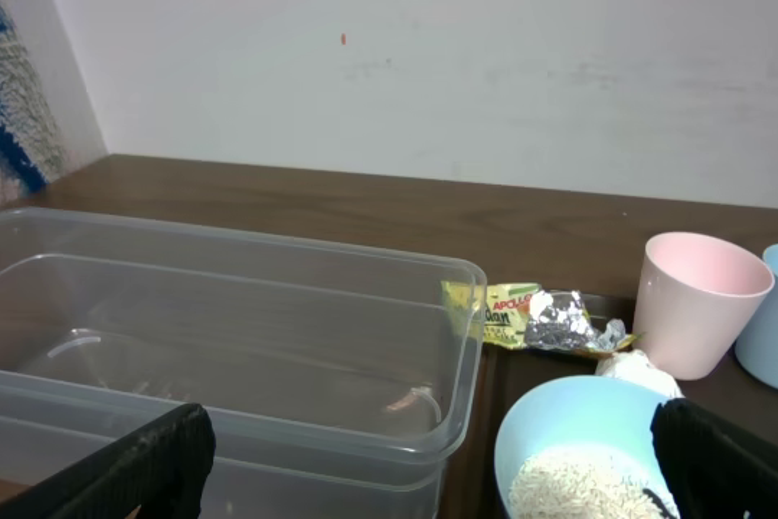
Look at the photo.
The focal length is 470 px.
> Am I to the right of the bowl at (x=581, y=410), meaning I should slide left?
nope
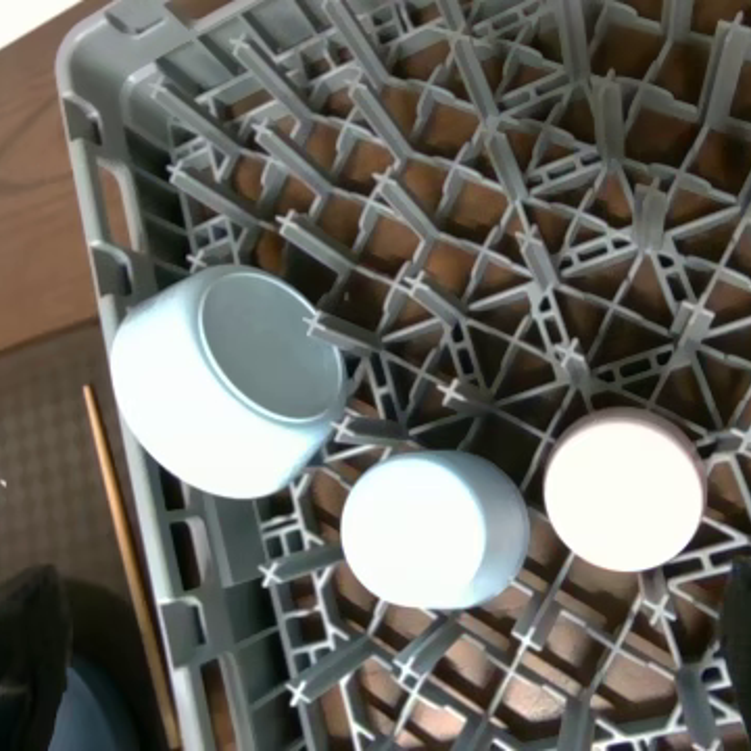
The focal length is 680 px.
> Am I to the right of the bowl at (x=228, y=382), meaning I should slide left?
yep
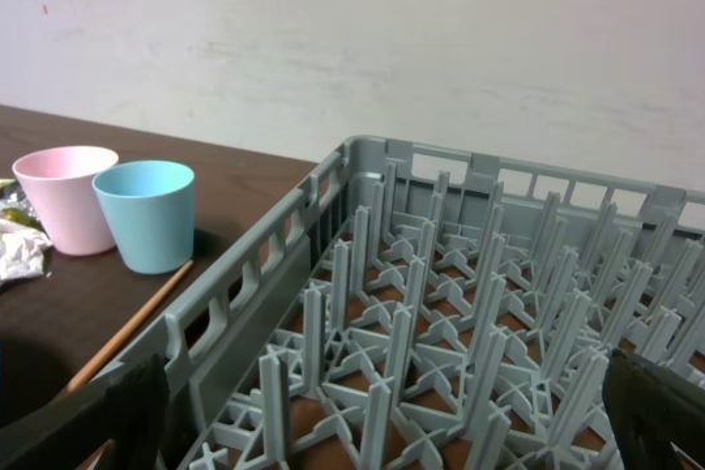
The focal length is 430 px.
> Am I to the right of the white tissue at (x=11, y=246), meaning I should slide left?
yep
